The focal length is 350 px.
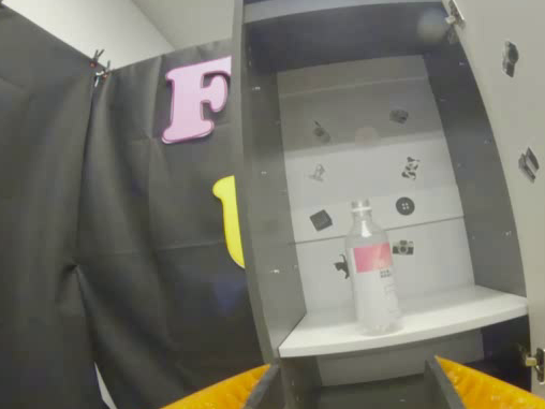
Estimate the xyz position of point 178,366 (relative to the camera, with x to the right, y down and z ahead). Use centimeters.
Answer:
(-31.9, 55.9, 93.2)

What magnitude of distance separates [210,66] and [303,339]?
43.23 inches

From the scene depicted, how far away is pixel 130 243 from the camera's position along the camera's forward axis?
3.343 ft

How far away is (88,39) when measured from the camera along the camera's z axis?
1691 mm

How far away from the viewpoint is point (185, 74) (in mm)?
1181

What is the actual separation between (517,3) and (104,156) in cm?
124.8

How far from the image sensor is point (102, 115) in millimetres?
1194

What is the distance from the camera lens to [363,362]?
0.616 meters

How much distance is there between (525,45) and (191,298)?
999 mm

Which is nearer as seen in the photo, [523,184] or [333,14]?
[523,184]

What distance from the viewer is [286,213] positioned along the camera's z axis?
27.61 inches

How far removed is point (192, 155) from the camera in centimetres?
106.6

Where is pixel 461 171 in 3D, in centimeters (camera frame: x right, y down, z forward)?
(37.9, -7.6, 61.2)

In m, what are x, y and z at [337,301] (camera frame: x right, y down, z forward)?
(0.127, 0.229, 0.679)

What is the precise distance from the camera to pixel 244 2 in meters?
0.542

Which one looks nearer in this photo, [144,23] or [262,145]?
[262,145]

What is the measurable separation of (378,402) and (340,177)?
53.4cm

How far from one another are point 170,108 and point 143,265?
0.602m

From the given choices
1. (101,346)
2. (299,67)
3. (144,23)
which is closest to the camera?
(299,67)

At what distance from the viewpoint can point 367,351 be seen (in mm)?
617

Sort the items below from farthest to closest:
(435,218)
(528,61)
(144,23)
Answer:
(144,23) → (435,218) → (528,61)

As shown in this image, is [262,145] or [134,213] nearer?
[262,145]

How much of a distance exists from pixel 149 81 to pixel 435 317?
128.7 centimetres
